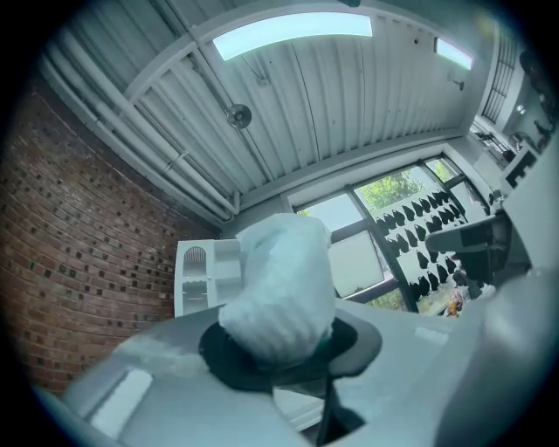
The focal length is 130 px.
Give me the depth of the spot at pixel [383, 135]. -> approx. 5.0 feet
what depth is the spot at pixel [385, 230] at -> approx. 4.9 feet
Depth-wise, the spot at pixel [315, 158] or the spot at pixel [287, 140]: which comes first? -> the spot at pixel [287, 140]
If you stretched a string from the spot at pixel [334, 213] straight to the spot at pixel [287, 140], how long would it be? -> approx. 4.0 feet
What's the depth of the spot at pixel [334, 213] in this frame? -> approx. 6.3 feet
